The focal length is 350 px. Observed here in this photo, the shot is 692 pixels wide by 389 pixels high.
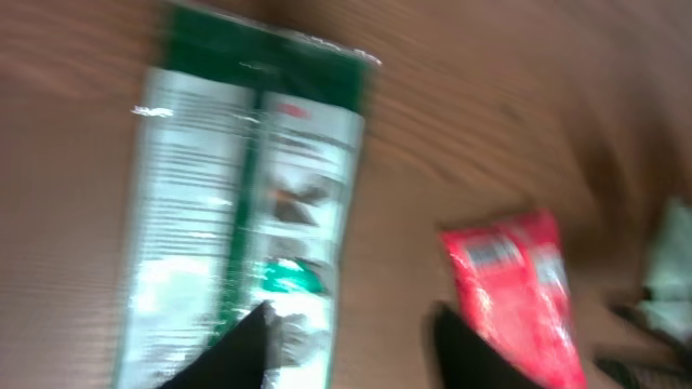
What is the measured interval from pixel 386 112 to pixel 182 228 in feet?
0.561

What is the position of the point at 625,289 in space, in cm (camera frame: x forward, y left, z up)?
(38.2, -30.5, -10.3)

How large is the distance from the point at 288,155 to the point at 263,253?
67 mm

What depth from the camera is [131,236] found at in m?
0.216

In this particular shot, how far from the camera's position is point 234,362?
0.065 m

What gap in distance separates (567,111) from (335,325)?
12.10 inches

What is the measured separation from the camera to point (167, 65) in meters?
0.217

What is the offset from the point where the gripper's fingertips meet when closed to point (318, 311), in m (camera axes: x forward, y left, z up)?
(0.146, 0.020, -0.046)

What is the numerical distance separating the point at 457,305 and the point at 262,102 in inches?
9.03

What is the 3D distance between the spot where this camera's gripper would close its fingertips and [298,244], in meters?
0.146

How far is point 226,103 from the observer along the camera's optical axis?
22.6cm

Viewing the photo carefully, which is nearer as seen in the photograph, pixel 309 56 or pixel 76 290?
pixel 76 290

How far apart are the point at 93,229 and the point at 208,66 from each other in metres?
0.122

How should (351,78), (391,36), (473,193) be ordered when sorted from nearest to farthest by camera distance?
(351,78) → (391,36) → (473,193)

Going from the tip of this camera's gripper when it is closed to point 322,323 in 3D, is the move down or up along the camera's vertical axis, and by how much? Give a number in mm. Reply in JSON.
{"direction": "down", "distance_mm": 55}

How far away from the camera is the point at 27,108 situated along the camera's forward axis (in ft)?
0.652

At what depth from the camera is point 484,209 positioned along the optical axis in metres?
0.314

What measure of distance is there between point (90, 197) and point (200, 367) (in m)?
0.199

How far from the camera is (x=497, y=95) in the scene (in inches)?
12.62

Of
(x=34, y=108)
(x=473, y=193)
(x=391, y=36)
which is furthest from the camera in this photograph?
(x=473, y=193)

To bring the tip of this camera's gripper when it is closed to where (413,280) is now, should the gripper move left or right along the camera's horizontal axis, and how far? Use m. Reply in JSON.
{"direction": "right", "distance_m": 0.054}

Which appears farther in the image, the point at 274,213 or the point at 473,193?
the point at 473,193

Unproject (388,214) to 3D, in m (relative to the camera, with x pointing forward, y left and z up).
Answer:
(0.280, -0.032, -0.015)

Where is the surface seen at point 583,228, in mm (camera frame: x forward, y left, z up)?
(359, -242, -34)

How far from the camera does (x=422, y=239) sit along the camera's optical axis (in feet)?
0.952

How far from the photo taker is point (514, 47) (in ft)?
1.078
